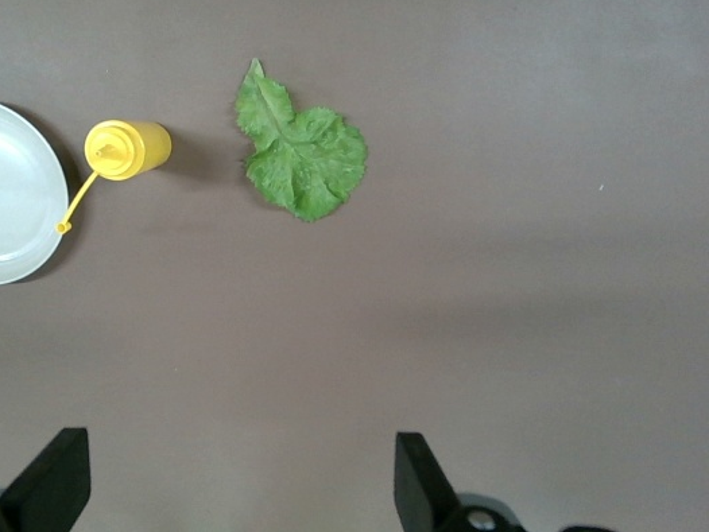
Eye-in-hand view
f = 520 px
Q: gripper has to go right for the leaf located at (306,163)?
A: yes
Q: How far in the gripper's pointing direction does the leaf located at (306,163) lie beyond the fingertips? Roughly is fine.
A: 15 in ahead.
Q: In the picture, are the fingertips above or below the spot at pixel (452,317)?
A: The fingertips appear below the spot at pixel (452,317) in the picture.
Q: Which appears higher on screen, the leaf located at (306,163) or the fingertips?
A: The leaf located at (306,163) is higher in the photo.
